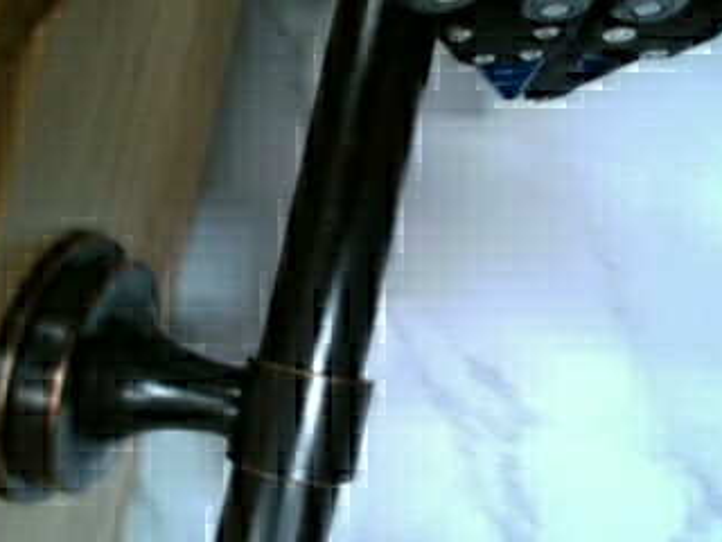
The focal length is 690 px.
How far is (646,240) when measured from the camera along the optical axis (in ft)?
1.21

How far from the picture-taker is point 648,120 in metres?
0.37

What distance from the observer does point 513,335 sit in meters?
0.37

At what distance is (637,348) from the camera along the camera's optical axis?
1.211ft

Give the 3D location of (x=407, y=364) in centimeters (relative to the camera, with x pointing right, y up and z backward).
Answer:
(2.4, -4.9, -36.7)

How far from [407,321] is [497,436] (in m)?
0.08

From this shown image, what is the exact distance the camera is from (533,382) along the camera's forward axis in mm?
368

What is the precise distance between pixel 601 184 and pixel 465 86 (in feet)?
0.29

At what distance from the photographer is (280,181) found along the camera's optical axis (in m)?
0.34

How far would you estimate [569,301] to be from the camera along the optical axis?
0.37m

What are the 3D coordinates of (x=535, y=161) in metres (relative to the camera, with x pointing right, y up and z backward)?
(0.093, 0.058, -0.368)

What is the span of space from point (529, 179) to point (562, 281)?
0.06 m

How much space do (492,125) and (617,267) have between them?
101mm

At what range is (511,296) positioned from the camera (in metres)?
0.37

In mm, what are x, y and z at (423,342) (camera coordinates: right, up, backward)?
(33, -38, -367)

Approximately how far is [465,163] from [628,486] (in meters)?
0.19

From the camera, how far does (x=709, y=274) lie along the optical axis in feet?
1.21

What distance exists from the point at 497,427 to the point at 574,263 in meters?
0.10
